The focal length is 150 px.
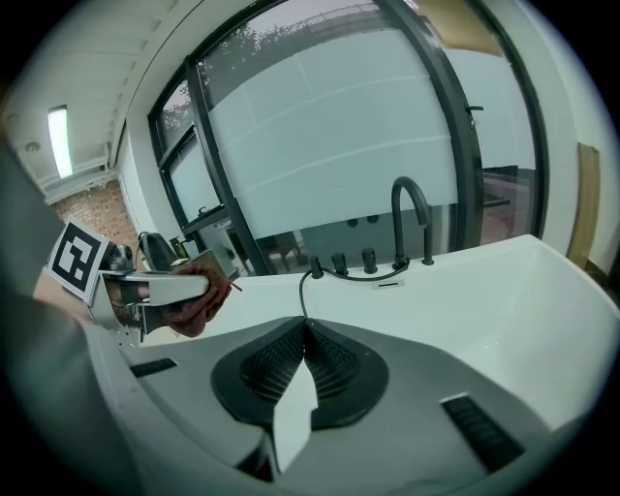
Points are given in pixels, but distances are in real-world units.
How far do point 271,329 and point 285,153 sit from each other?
3.227 feet

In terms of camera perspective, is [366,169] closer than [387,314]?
No

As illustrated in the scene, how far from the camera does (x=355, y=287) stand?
464 mm

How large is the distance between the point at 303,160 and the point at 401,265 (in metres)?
0.782

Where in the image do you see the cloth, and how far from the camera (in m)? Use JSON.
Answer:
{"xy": [201, 306], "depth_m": 0.148}

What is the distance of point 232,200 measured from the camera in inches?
41.03

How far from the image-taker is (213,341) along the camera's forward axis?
63mm

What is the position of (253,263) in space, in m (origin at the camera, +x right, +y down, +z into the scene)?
(-0.493, 0.146, 1.210)

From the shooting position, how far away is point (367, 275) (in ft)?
1.500

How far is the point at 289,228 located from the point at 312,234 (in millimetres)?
176

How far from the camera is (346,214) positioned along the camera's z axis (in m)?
0.889

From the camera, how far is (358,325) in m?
0.492

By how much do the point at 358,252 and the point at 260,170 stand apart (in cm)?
90.4

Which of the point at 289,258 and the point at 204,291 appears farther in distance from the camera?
the point at 289,258

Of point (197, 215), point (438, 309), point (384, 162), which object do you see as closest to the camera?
point (438, 309)

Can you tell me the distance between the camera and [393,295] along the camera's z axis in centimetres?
42.6

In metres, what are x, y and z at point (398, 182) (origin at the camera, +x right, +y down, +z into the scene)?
(0.201, -0.147, 0.284)

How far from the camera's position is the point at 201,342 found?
60mm
